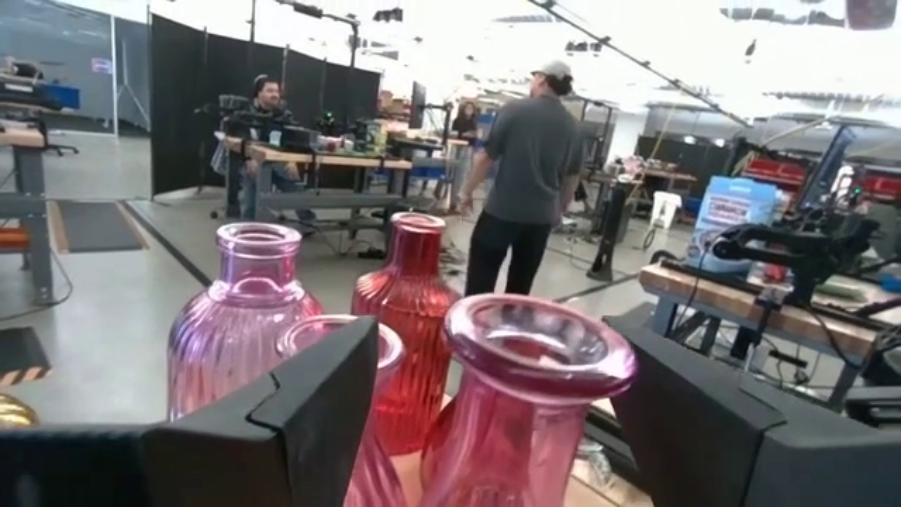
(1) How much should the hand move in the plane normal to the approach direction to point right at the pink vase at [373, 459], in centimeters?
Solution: left by 3.3 centimeters / down by 4.4 centimeters
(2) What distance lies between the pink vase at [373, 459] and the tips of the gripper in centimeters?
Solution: 5.5 centimeters
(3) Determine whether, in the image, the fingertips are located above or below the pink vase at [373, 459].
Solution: above
